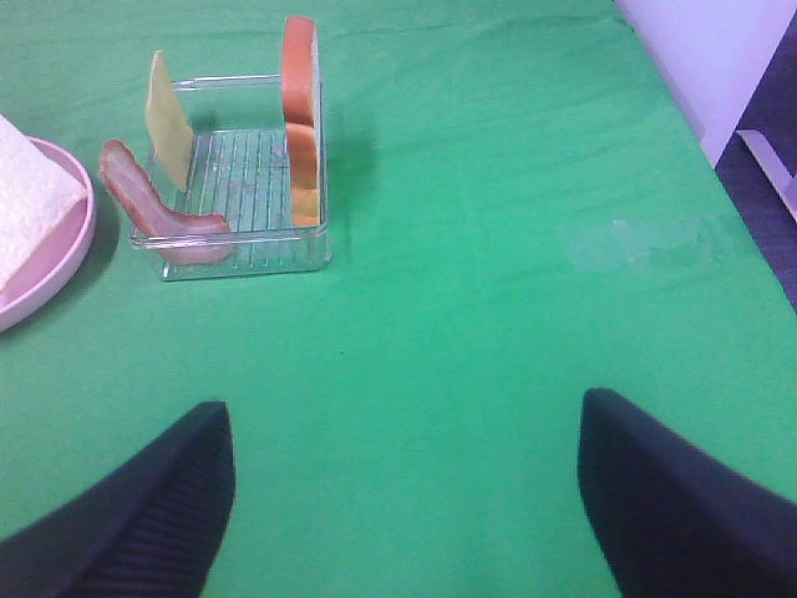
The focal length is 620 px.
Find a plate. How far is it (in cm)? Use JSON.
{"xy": [56, 258], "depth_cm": 46.1}
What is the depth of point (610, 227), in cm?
49.3
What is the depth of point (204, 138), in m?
0.560
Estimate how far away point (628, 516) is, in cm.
10.0
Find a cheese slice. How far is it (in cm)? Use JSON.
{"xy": [169, 131], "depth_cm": 50.5}
